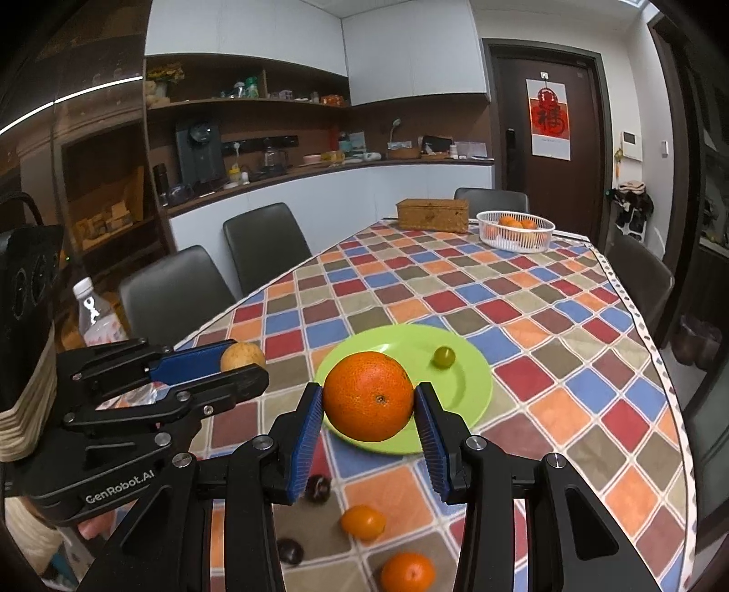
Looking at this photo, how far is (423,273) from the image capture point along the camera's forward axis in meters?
0.64

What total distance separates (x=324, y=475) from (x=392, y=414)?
0.19 meters

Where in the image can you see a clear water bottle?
(93, 314)

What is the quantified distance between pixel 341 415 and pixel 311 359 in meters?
0.31

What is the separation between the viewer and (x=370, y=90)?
5.235 ft

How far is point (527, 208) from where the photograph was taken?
1076mm

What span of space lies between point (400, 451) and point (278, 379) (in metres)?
0.21

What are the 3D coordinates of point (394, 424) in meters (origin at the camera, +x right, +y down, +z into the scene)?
(0.011, 0.046, 0.111)

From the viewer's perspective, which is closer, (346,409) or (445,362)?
(346,409)

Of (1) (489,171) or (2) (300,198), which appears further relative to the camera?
(1) (489,171)

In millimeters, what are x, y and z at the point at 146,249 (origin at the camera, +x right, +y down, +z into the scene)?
(-1102, -318, 1042)

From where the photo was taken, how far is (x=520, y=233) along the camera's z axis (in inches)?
27.78

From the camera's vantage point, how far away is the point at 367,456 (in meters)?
0.27

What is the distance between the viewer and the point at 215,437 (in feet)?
0.96

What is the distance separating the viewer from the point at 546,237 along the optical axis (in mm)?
688

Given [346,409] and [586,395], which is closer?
[346,409]

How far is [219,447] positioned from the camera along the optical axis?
0.28 m

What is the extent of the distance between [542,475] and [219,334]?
56.7cm
